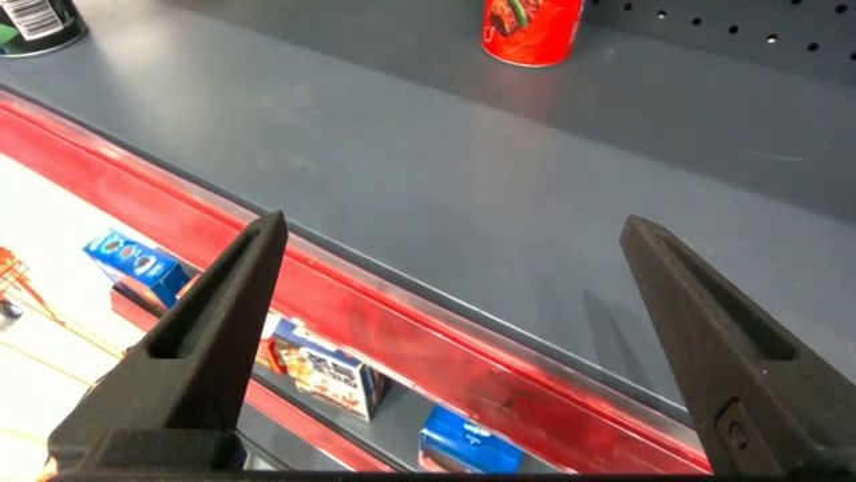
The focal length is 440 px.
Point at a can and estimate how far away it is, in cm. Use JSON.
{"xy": [527, 26], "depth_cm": 27.5}
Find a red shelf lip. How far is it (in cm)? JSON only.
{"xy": [581, 427], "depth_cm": 15.6}
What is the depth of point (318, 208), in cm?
19.9
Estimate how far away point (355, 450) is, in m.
0.524
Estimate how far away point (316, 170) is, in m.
0.214
